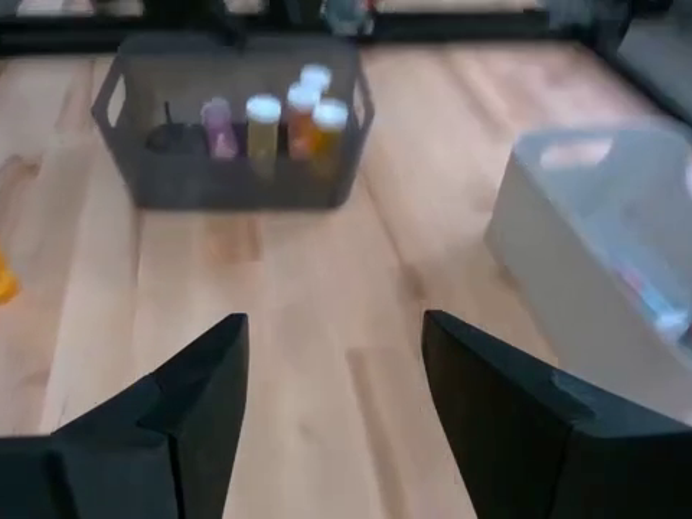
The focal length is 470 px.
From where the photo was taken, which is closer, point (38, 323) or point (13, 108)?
point (38, 323)

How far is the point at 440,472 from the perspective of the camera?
0.250 meters

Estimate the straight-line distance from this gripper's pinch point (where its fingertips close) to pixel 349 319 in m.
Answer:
0.199

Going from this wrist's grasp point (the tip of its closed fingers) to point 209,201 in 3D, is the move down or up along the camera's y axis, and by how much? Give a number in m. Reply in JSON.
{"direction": "up", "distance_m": 0.061}

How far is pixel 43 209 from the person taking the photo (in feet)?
1.119

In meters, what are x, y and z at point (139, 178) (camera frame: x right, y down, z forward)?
(-0.142, -0.056, 0.310)

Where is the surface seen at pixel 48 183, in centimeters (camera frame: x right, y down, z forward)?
(-24.2, -6.2, 35.9)

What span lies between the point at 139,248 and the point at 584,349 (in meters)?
0.294

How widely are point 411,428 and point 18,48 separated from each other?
558mm

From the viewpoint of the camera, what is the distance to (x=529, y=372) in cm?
7.7

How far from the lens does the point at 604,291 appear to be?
0.851 feet

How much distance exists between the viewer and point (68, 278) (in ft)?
0.989

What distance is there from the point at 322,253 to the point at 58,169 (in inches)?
9.31

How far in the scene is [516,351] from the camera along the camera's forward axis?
0.087 m

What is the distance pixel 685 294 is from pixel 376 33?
1.354 feet

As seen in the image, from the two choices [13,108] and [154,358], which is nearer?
[154,358]

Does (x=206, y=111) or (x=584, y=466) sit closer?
(x=584, y=466)

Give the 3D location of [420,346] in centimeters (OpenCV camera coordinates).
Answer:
(4.5, 5.4, 30.0)

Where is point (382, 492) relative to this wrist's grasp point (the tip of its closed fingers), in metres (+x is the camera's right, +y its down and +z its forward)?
(0.018, 0.099, 0.130)

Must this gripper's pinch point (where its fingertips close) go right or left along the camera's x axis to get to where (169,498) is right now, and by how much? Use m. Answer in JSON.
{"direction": "left", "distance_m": 0.021}

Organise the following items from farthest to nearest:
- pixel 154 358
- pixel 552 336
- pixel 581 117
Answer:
pixel 581 117
pixel 552 336
pixel 154 358

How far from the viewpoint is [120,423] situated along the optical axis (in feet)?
0.189

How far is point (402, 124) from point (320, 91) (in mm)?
114

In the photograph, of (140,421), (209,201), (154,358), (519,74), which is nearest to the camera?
(140,421)

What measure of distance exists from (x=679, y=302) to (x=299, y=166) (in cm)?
28.0

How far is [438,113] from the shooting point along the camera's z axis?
1.596 feet

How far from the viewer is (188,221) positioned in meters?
0.350
